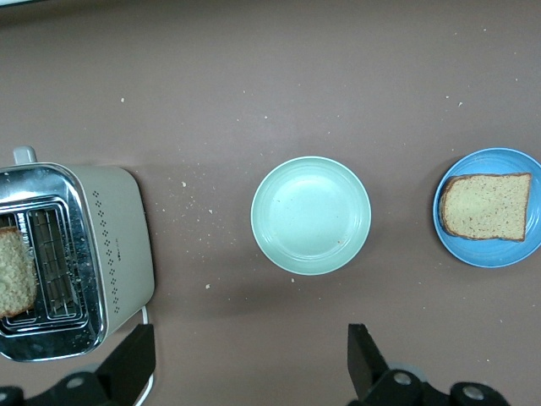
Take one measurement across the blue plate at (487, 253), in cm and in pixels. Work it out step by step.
Real size ≈ 19.7 cm
Opposite edges: (486, 149), (486, 266)
Size in pixels = 266 − 149 = 117 px
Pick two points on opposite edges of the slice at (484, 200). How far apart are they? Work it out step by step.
Real size ≈ 10.7 cm
Opposite edges: (483, 240), (486, 175)
Size in pixels = √((486 − 483)² + (240 − 175)²) = 65 px
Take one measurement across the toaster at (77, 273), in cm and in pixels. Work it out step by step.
Real size ≈ 24.0 cm
Opposite edges: (77, 166), (77, 354)
Size in pixels = 354 − 166 = 188 px
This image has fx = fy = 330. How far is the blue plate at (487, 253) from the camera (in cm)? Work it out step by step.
Distance from the camera = focal length × real size ÷ size in pixels = 330 × 19.7 ÷ 117 = 55.6 cm
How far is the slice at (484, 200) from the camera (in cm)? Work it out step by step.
Distance from the camera = focal length × real size ÷ size in pixels = 330 × 10.7 ÷ 65 = 54.3 cm
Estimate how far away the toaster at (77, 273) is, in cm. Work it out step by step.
Distance from the camera = focal length × real size ÷ size in pixels = 330 × 24.0 ÷ 188 = 42.1 cm
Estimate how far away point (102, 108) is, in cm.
56.4
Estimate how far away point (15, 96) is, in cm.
56.7
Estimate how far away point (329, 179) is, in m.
0.552
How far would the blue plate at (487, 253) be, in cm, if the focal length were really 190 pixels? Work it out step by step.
Distance from the camera = focal length × real size ÷ size in pixels = 190 × 19.7 ÷ 117 = 32.0 cm
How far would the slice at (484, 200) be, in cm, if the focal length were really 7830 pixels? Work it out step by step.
Distance from the camera = focal length × real size ÷ size in pixels = 7830 × 10.7 ÷ 65 = 1288.9 cm
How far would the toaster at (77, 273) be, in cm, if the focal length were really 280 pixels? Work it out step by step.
Distance from the camera = focal length × real size ÷ size in pixels = 280 × 24.0 ÷ 188 = 35.7 cm
